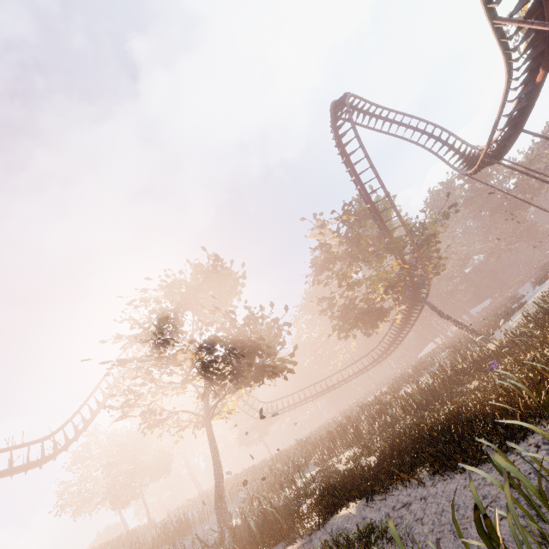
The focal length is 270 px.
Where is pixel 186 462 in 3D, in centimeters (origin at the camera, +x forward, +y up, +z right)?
(4872, -3342, -1561)

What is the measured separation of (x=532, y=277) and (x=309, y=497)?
7115 centimetres

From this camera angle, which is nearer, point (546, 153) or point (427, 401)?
point (427, 401)

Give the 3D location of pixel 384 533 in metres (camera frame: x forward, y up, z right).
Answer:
(5.48, -5.17, 2.20)

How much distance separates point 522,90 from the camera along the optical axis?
44.0 feet

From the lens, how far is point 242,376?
15141 millimetres

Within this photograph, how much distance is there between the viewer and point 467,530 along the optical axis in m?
4.14

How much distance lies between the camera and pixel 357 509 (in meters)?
7.79

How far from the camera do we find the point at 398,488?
7.11 meters

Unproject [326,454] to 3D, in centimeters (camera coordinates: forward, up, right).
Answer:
(1933, -1265, 365)

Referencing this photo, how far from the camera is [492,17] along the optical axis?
9328 millimetres

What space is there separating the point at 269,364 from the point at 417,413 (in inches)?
341

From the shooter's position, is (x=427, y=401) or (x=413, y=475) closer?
(x=413, y=475)

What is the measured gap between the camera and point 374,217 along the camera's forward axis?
24.3 metres

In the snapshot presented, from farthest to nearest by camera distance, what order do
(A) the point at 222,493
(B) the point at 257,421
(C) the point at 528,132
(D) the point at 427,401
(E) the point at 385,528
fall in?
(B) the point at 257,421, (C) the point at 528,132, (D) the point at 427,401, (A) the point at 222,493, (E) the point at 385,528

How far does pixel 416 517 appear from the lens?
5.41 m

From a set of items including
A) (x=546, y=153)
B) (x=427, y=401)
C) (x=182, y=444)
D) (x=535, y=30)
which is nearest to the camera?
(x=535, y=30)

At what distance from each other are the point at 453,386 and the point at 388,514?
16.4m

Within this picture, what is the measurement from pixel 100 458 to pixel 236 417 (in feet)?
75.4

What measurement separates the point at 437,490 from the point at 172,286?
15280mm

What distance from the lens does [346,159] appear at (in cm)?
2227

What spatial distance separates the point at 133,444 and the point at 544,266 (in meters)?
74.0

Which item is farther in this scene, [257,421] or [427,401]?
[257,421]
